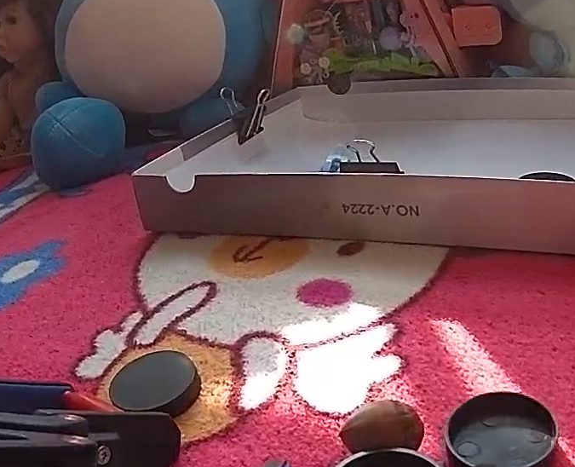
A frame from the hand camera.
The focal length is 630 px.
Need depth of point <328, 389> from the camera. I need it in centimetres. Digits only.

20.6

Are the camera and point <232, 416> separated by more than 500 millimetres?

no

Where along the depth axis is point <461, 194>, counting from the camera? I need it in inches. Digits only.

10.6

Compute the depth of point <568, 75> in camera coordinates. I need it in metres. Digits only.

0.434

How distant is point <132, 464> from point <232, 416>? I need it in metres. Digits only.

0.044

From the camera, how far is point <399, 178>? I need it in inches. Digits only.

11.0

